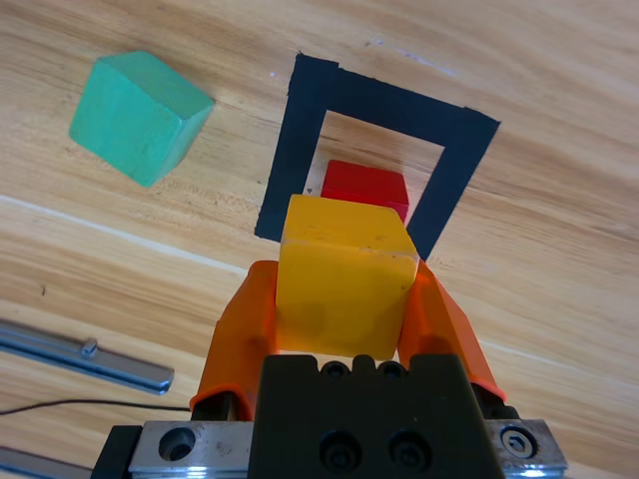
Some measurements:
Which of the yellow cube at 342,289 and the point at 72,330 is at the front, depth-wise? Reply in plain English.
The nearer to the camera, of the yellow cube at 342,289 and the point at 72,330, is the yellow cube at 342,289.
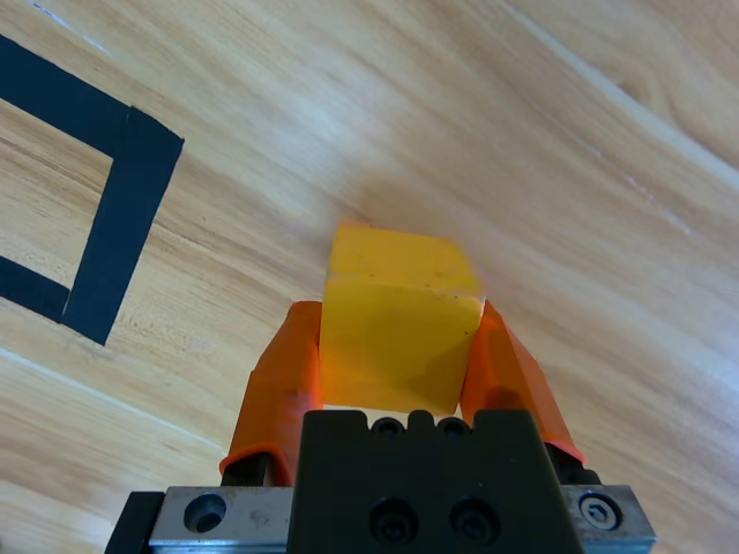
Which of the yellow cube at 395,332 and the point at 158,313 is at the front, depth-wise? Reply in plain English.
The nearer to the camera, of the yellow cube at 395,332 and the point at 158,313, is the yellow cube at 395,332.
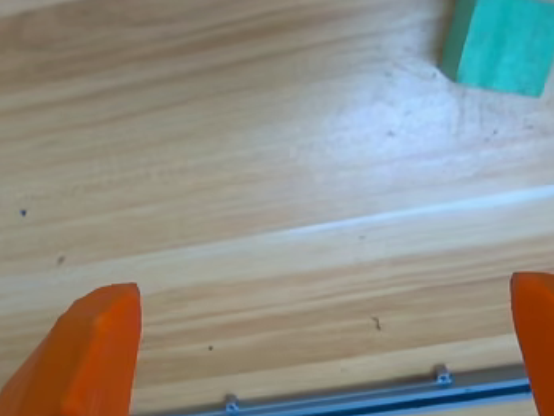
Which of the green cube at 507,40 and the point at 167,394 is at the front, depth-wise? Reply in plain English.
The nearer to the camera, of the green cube at 507,40 and the point at 167,394, is the green cube at 507,40.
